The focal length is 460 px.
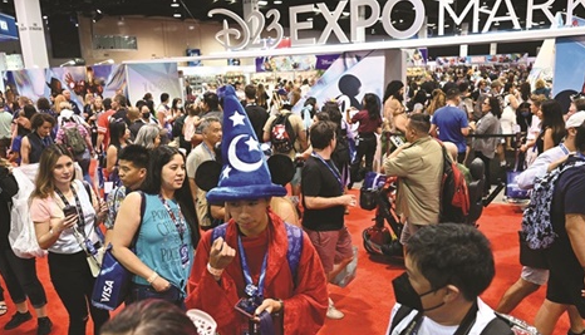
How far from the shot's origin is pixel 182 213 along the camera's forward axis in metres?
2.62

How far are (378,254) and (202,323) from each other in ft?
13.0

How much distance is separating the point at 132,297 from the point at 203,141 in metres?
1.85

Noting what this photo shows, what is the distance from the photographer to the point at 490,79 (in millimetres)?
18290

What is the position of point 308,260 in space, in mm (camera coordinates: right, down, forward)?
(66, 389, 1934)

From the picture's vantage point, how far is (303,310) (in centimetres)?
185

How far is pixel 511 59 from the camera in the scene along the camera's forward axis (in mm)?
22677

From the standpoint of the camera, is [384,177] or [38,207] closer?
[38,207]

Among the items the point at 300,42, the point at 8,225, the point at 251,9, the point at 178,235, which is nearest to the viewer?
the point at 178,235

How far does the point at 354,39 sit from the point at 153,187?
698 centimetres

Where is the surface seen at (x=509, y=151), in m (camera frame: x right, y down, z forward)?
(4.69, -0.35, 10.09)

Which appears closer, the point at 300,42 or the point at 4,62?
the point at 300,42

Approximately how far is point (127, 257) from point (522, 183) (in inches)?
115

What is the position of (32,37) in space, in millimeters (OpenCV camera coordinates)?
(-7091, -3550, 12630)

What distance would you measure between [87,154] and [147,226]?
4.89 m

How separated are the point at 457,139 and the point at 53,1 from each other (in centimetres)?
1704

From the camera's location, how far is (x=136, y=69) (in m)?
12.0

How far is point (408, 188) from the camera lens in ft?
13.1

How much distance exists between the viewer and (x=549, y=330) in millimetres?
2937

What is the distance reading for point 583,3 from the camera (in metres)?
7.03

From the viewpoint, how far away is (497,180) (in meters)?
8.14

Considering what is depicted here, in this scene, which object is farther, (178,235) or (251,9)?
(251,9)

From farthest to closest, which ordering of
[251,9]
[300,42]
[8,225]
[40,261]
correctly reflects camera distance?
1. [251,9]
2. [300,42]
3. [40,261]
4. [8,225]
